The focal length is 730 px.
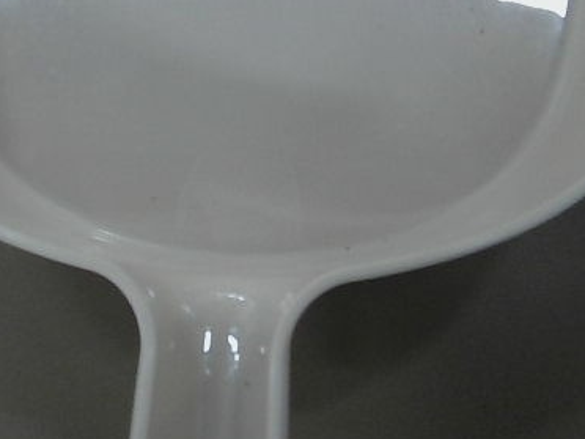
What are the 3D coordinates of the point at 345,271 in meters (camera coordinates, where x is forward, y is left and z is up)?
(0.169, -0.012, -0.012)

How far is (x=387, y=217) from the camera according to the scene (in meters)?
0.217

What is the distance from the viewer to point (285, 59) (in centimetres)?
22.6

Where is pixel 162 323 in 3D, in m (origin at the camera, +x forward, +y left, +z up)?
(0.161, 0.029, -0.023)

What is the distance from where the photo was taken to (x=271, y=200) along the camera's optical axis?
217 millimetres

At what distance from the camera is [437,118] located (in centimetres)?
22.4

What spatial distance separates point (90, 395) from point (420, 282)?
10.1 cm

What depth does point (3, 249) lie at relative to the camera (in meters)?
0.215

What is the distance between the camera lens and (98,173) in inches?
8.52

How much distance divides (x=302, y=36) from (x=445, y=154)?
0.186 ft

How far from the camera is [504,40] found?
0.749 feet

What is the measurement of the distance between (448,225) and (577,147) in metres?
0.040

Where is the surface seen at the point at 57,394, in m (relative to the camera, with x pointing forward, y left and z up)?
(0.209, 0.068, -0.051)

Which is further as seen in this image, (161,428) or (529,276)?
(529,276)

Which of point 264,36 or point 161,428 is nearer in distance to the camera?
point 161,428

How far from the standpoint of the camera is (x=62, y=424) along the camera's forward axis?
0.681 ft

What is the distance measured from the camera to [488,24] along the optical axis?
22.9 centimetres

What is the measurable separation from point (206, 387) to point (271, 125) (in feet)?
0.298

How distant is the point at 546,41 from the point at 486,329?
0.291 feet

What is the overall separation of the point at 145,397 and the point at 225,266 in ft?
0.132
